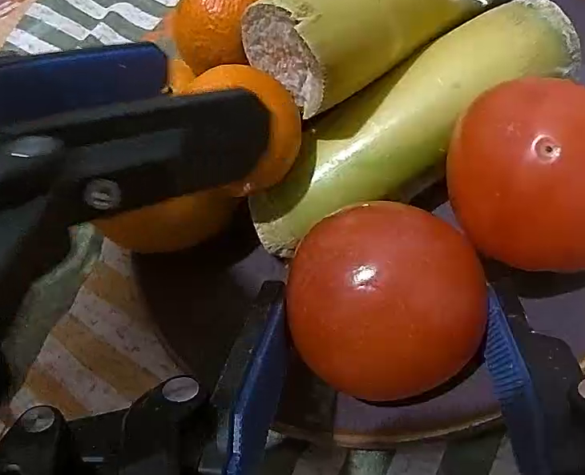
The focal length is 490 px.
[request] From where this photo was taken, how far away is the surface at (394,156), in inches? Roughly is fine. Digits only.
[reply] 5
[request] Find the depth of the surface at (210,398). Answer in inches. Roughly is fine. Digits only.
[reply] 3
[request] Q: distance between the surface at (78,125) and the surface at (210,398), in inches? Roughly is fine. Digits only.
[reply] 2
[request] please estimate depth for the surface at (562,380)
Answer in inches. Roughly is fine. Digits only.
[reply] 3
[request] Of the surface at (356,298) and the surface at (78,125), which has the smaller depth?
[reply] surface at (78,125)
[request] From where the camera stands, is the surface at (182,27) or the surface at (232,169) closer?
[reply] surface at (232,169)
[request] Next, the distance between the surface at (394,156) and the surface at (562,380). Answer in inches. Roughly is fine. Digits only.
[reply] 3
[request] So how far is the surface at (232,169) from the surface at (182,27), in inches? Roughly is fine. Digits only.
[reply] 3
